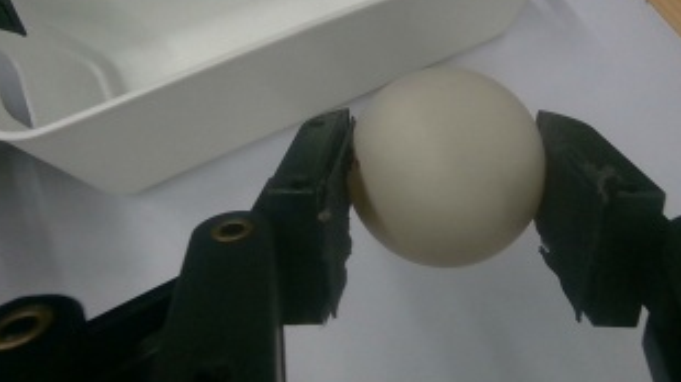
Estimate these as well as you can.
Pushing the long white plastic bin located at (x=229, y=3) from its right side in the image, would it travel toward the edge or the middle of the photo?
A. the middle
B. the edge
B
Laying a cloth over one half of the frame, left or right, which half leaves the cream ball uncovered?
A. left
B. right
A
